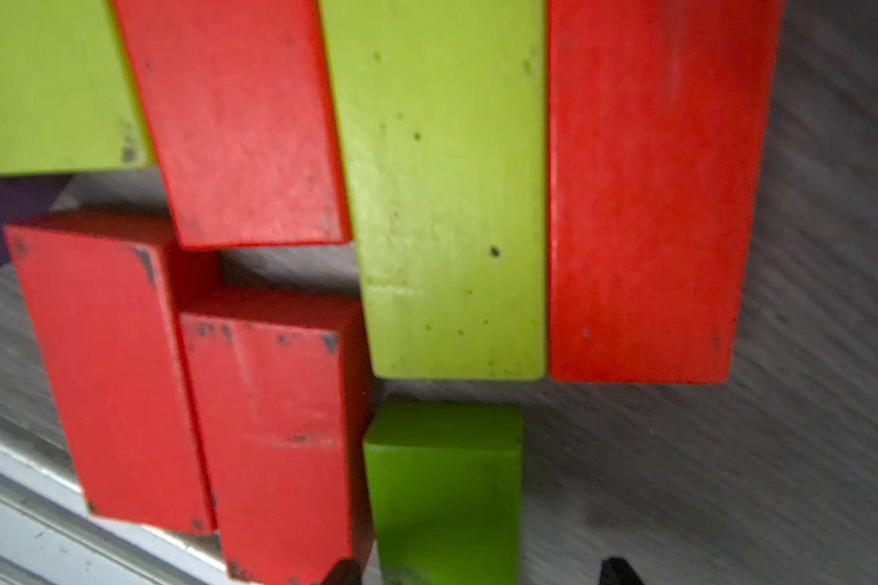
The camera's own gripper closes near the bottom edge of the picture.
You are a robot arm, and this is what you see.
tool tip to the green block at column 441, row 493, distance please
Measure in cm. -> 2.2 centimetres
